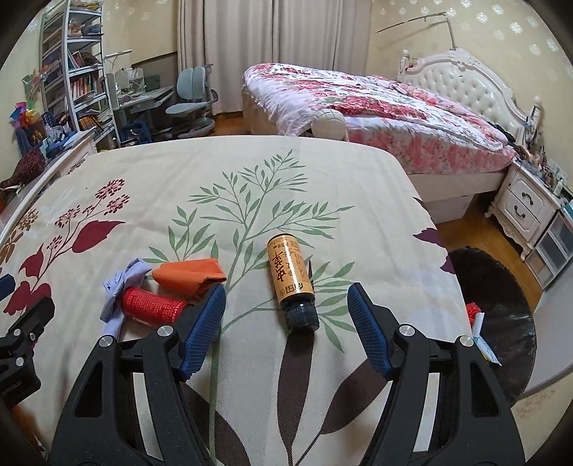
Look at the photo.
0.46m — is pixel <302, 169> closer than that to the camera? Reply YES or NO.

YES

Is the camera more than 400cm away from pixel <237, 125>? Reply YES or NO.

NO

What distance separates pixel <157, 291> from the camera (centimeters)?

14.5

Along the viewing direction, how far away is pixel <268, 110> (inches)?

29.5

